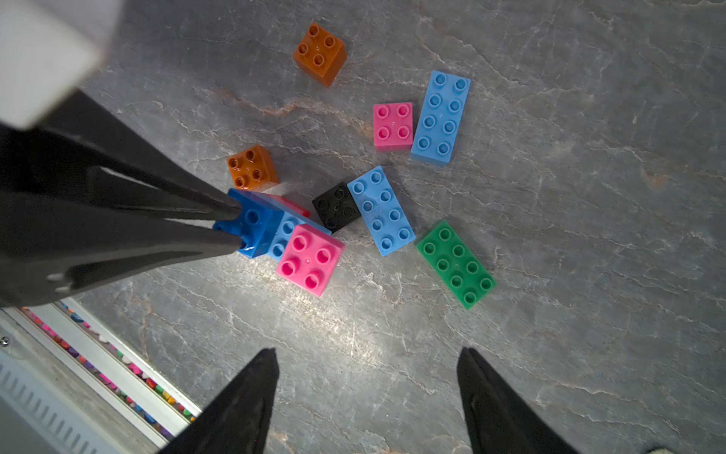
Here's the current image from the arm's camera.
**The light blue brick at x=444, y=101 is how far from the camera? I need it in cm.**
20.4

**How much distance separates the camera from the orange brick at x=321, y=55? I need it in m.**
0.206

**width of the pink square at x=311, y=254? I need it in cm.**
3.1

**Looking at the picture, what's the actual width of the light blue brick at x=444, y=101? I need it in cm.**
3.1

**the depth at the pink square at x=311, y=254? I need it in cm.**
15.5

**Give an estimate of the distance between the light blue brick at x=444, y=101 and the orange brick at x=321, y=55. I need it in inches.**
4.1

